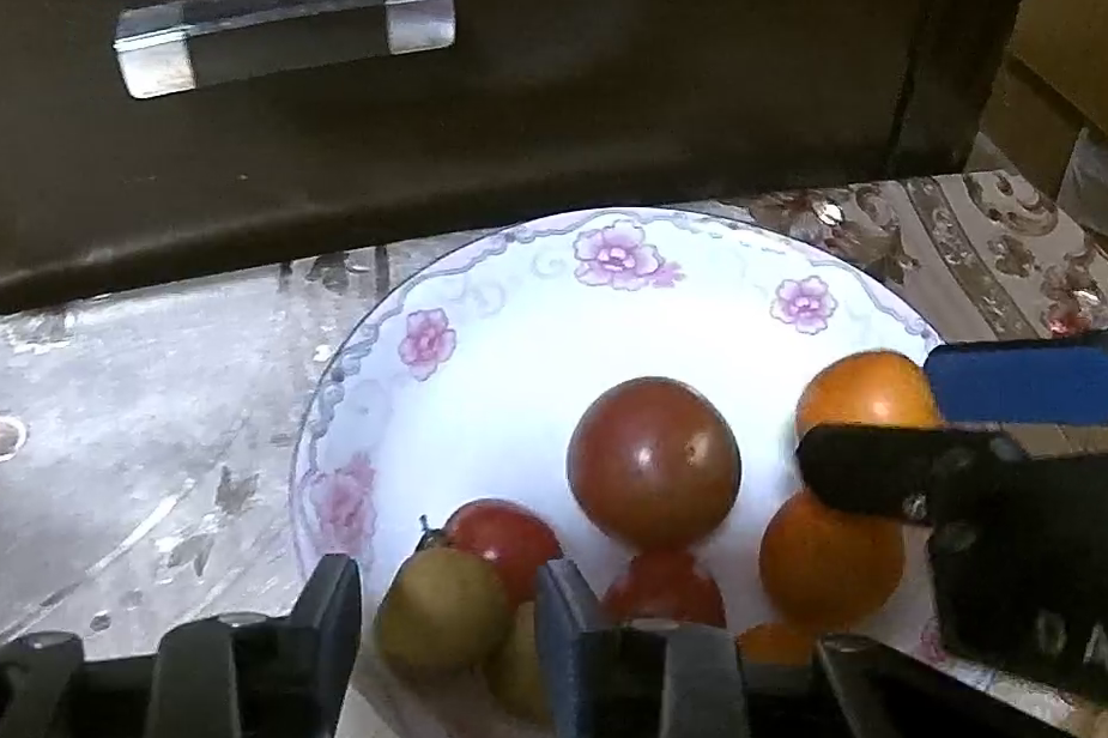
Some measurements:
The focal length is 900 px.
<question>Disregarding distance from the camera, which is smaller: the large dark red tomato at column 649, row 457 or the kiwi at column 442, row 614?</question>
<answer>the kiwi</answer>
<question>Would a person carrying the large dark red tomato at column 649, row 457 over to the kiwi at column 442, row 614 have to move it toward the right or the left side of the photo?</question>
<answer>left</answer>
<question>In the picture, would the white floral plate at column 455, row 397 be moved right or left to get to the large dark red tomato at column 649, row 457?</question>
<answer>right</answer>
<question>Ignoring horizontal offset, is the kiwi at column 442, row 614 down or up from the white floral plate at column 455, row 397 in the frame?</question>
<answer>down</answer>
<question>In the picture, does the path from the large dark red tomato at column 649, row 457 to the kiwi at column 442, row 614 go down or up?</question>
<answer>down</answer>
